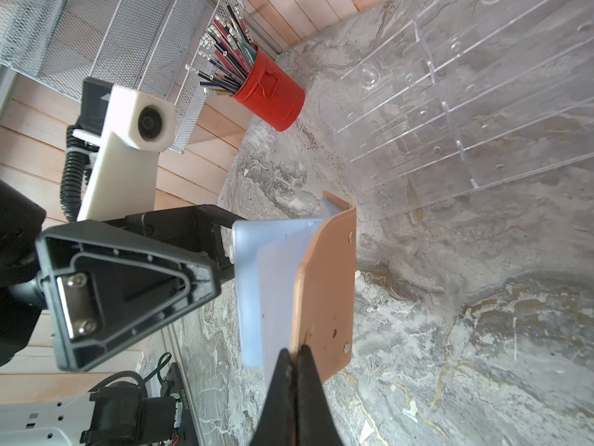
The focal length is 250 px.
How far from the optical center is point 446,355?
20.0 cm

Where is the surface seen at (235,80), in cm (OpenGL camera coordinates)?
(-10.4, 22.2, -41.3)

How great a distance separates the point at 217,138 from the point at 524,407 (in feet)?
2.246

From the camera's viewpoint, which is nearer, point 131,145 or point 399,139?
point 131,145

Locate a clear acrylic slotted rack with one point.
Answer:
(493, 115)

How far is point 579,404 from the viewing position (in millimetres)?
148

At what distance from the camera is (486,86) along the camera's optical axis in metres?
0.239

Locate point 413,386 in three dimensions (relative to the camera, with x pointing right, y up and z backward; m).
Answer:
(0.097, -0.127, -0.210)

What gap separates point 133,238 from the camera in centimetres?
11.1

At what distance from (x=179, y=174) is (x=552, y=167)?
0.663 metres

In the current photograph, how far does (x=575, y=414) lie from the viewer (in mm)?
148

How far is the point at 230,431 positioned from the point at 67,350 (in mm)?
335

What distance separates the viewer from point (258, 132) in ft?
1.965

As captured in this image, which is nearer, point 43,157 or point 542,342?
point 542,342

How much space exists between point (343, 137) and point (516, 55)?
19.4 centimetres

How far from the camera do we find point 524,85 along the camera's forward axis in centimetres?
21.6

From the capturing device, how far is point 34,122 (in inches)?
18.89

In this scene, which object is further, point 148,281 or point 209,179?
point 209,179
